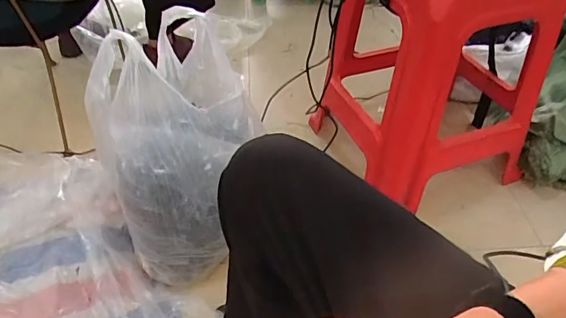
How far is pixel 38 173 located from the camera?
3.111 ft

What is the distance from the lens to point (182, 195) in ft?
2.419

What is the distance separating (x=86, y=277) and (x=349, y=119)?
607 millimetres

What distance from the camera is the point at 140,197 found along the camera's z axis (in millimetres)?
728

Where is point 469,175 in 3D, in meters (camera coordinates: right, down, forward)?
(0.441, 0.039, 1.052)

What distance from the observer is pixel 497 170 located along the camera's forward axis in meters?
1.058

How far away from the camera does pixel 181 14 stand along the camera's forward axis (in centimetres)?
70.3

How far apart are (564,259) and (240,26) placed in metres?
1.321

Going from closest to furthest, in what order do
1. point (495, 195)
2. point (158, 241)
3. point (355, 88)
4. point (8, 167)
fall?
point (158, 241) < point (8, 167) < point (495, 195) < point (355, 88)

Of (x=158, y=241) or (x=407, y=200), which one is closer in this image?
(x=158, y=241)

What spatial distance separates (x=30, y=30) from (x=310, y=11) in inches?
40.52

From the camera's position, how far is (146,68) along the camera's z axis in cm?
65.8

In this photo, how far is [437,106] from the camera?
2.826 feet

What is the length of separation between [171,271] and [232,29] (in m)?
0.904

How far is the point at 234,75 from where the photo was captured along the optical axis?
831 millimetres

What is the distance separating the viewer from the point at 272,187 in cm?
43.0

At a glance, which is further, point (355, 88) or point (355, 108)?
point (355, 88)

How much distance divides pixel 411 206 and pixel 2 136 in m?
1.117

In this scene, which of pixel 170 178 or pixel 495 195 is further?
pixel 495 195

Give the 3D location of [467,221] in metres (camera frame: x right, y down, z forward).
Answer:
(0.411, 0.141, 0.991)

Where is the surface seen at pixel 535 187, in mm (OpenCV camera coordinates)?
(586, 67, 1031)

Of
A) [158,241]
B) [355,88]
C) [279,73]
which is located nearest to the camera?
[158,241]

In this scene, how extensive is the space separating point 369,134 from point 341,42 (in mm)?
238
